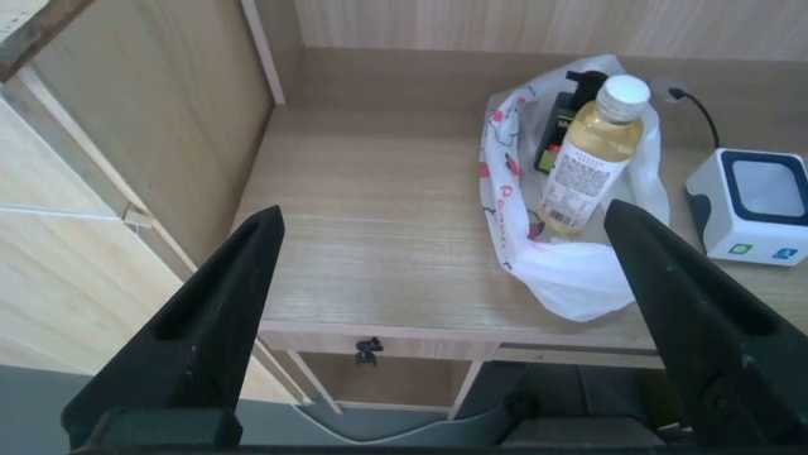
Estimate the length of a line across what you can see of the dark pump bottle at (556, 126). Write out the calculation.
Physical size: about 12.5 cm
Endpoints: (534, 165), (589, 71)
Apparent size = sqrt((589 - 534)^2 + (165 - 71)^2) = 109 px
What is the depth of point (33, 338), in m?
0.719
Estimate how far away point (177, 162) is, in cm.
40.7
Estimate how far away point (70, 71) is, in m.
0.282
